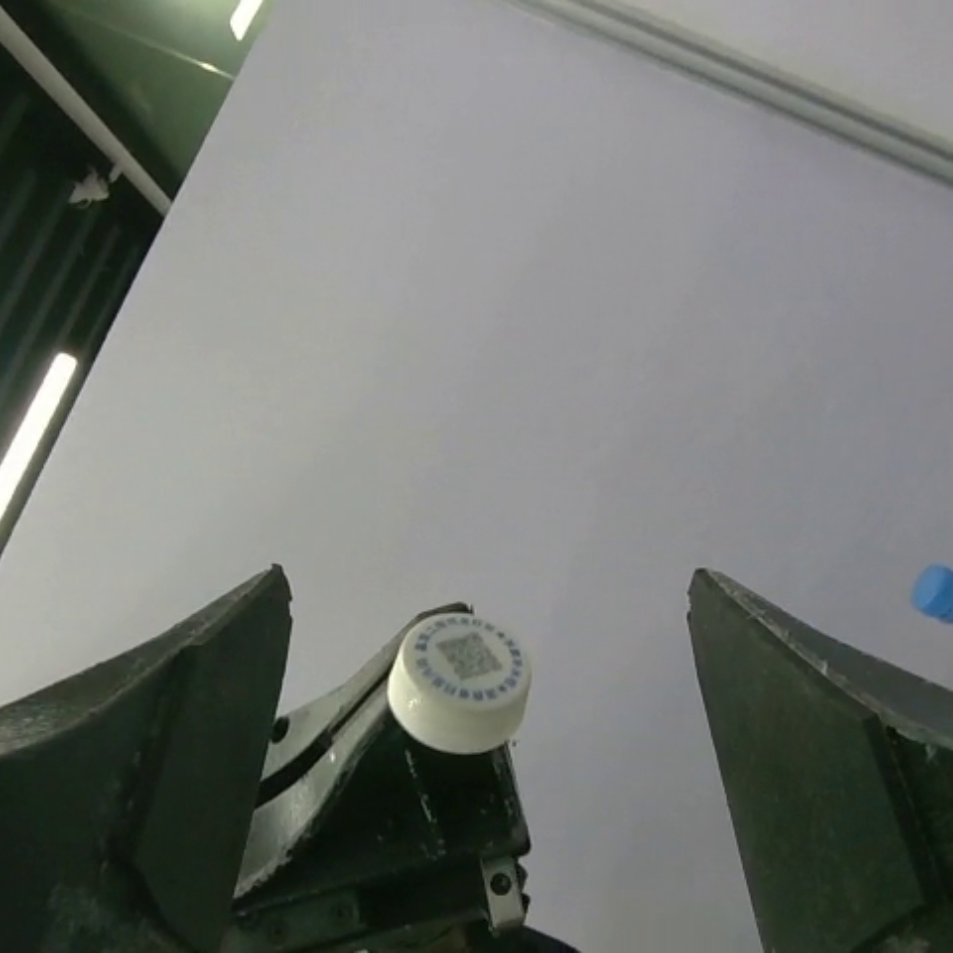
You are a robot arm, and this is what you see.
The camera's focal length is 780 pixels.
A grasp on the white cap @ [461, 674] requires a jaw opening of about 28 millimetres.
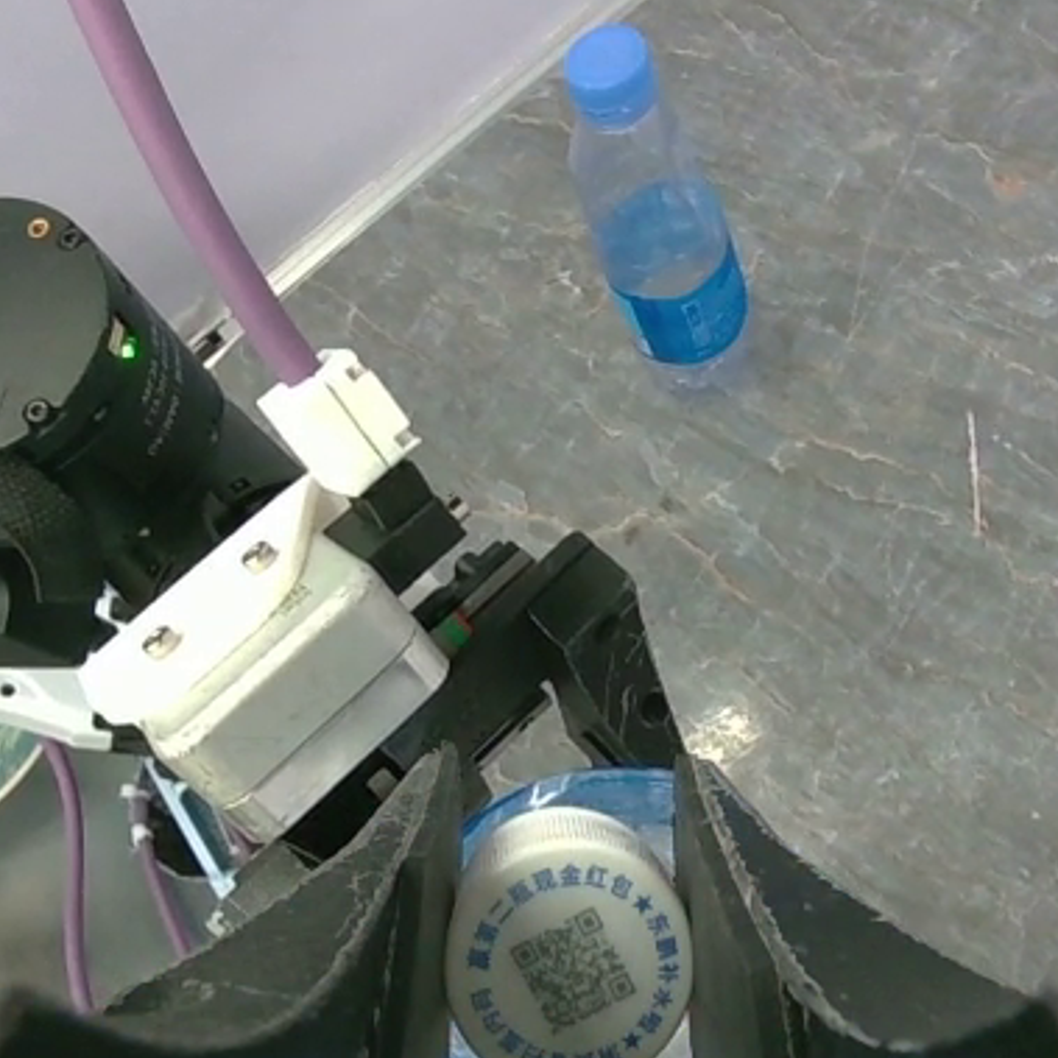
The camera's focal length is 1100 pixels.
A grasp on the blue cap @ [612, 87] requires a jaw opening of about 32 millimetres.
